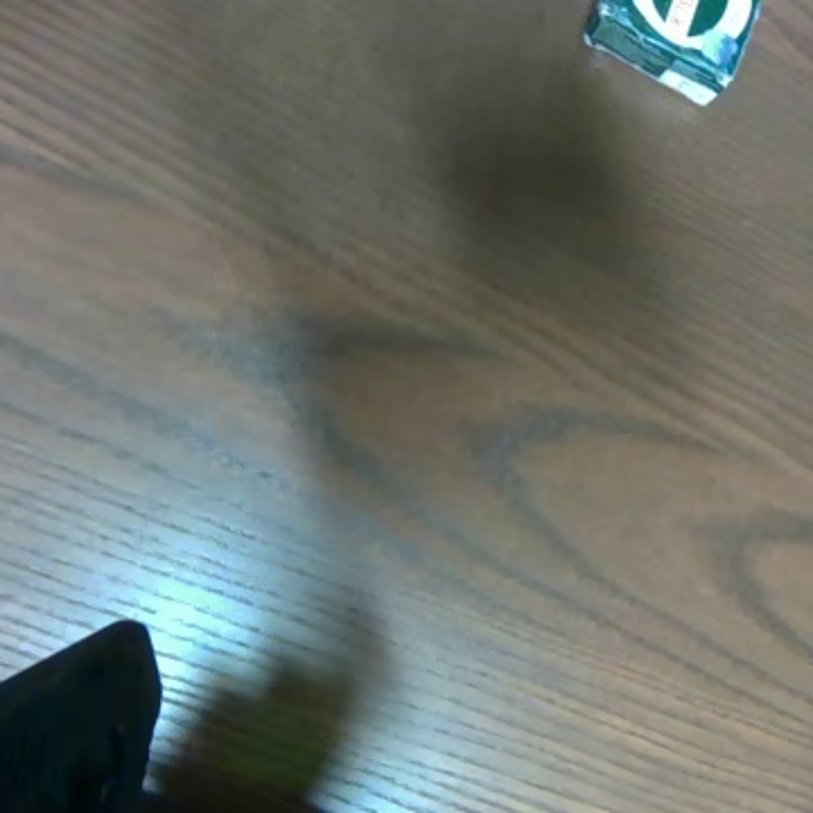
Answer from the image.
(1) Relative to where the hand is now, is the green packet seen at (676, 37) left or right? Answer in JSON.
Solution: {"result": "right"}
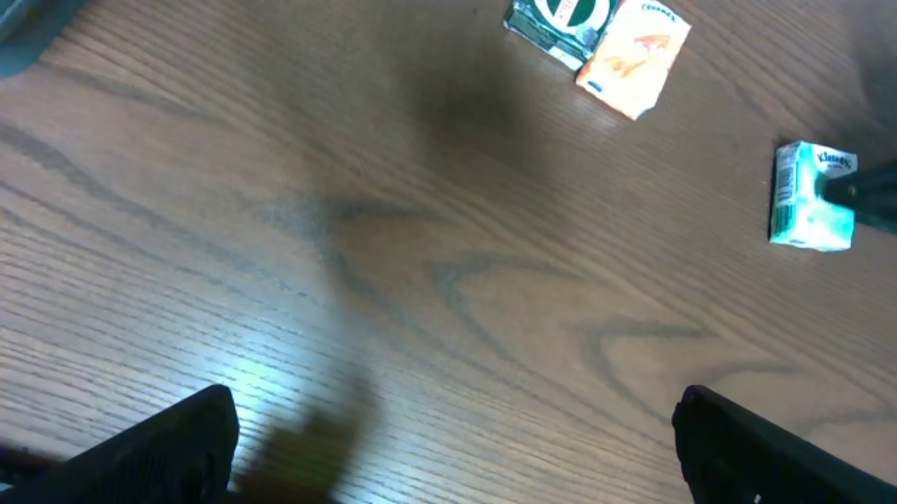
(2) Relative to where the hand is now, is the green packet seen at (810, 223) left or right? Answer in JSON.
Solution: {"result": "right"}
